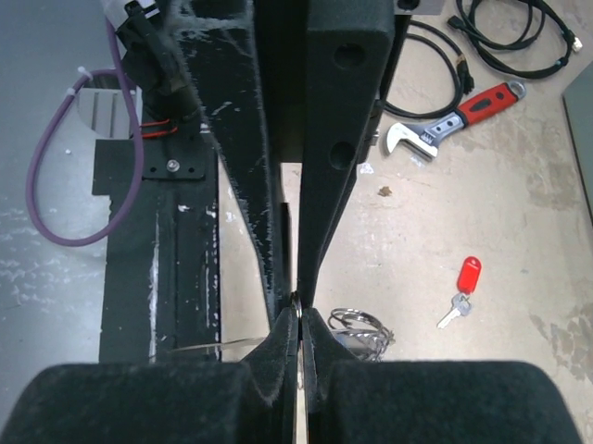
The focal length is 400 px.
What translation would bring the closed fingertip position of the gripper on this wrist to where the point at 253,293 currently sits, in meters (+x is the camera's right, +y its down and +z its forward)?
(-0.047, 0.039, 0.283)

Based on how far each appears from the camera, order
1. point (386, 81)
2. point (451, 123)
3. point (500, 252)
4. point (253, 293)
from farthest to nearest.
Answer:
point (451, 123), point (500, 252), point (253, 293), point (386, 81)

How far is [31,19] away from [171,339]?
41.5cm

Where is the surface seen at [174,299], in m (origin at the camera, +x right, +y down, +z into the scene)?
(-0.124, 0.079, 0.410)

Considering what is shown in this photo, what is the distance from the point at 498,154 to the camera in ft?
1.780

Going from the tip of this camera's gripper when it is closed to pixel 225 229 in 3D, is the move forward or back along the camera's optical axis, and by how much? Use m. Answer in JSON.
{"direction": "forward", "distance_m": 0.301}

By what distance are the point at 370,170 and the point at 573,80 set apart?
0.393m

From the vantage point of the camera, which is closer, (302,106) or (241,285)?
(302,106)

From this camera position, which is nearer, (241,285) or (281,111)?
(281,111)

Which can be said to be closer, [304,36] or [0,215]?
[304,36]

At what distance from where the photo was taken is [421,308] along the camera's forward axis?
0.453 meters

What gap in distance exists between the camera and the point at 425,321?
1.473ft

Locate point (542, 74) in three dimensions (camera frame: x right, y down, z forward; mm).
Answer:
(371, -223, 594)

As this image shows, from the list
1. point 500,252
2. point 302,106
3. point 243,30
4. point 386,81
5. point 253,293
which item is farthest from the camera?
point 500,252

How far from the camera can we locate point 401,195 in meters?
0.497

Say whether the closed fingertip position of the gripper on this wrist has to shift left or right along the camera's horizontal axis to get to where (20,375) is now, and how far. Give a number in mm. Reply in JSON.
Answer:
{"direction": "left", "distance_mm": 24}

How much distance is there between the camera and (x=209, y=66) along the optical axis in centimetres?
10.6

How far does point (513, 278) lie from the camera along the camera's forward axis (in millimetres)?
486

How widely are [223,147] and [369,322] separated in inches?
13.86

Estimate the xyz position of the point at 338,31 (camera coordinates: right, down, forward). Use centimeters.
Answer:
(1.0, -4.6, 9.7)

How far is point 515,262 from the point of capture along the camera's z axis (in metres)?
0.494

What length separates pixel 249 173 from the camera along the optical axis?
0.131m

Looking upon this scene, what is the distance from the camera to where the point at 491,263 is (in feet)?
1.599

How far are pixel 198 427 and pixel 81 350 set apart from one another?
0.406 meters

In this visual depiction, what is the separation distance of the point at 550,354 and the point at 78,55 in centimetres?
66.1

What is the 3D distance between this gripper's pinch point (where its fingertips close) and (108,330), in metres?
0.310

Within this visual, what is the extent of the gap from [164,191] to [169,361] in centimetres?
17.9
